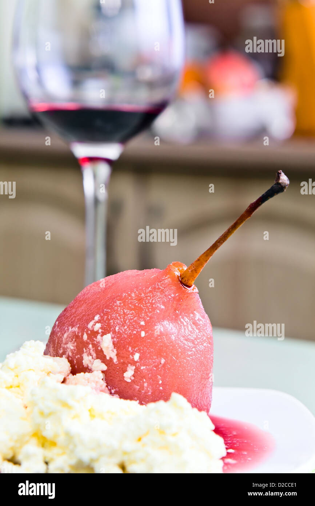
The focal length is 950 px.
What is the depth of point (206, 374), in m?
0.345
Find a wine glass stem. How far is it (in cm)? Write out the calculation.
Position in the image: (96, 216)
Opposite edges: (95, 280), (97, 159)
Size in the image = √((97 − 95)² + (280 − 159)²) = 121 px
Real size ≈ 5.9 cm
Distance = focal length × real size / size in the image = 950 × 5.9 / 121 = 46.3 cm
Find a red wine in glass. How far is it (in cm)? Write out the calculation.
Position in the image: (96, 121)
Opposite edges: (31, 109), (152, 121)
Size in the image = √((152 − 31)² + (121 − 109)²) = 122 px
Real size ≈ 6.0 cm
Distance = focal length × real size / size in the image = 950 × 6.0 / 122 = 46.7 cm
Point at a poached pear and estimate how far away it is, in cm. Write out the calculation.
Position in the image: (146, 328)
Opposite edges: (73, 373), (287, 185)
Size in the image = √((287 − 73)² + (373 − 185)²) = 285 px
Real size ≈ 10.1 cm
Distance = focal length × real size / size in the image = 950 × 10.1 / 285 = 33.7 cm
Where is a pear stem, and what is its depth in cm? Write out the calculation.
Position in the image: (239, 222)
Opposite edges: (181, 281), (286, 176)
Size in the image = √((286 − 181)² + (281 − 176)²) = 148 px
Real size ≈ 5.2 cm
Distance = focal length × real size / size in the image = 950 × 5.2 / 148 = 33.4 cm
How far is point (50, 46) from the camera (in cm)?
45.0
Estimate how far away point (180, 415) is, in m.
0.308
